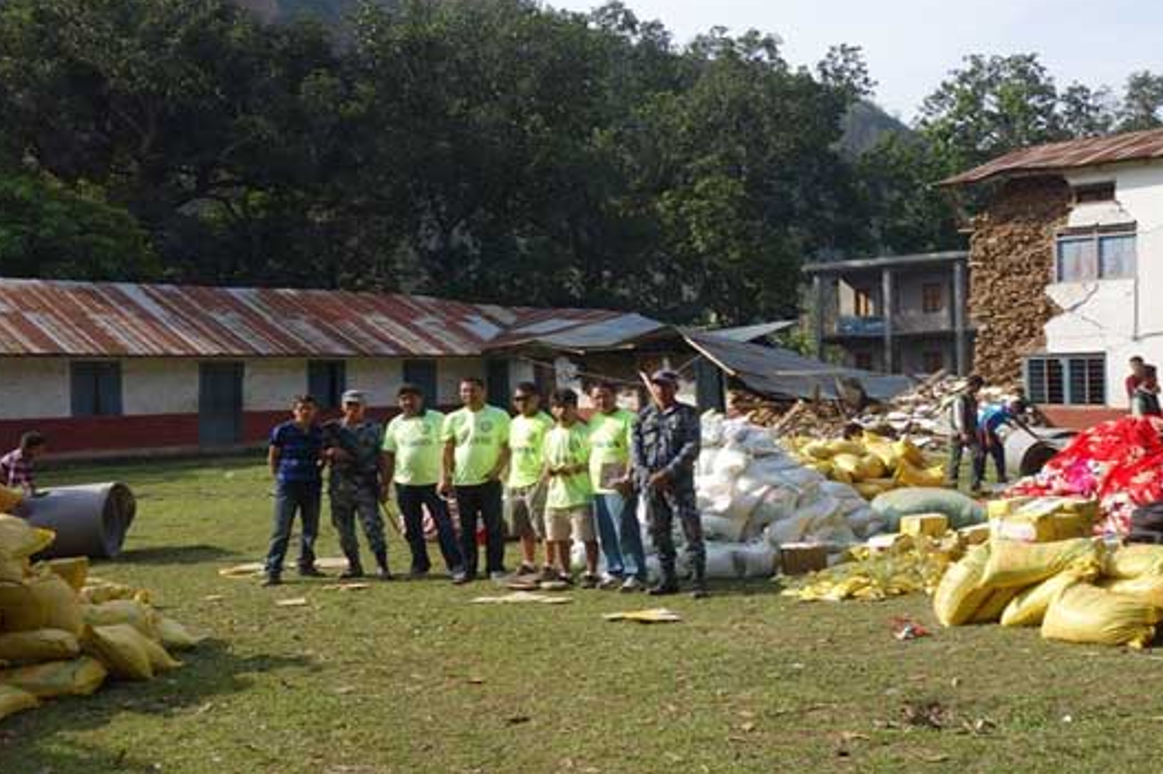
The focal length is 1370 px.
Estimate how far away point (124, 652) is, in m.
7.383
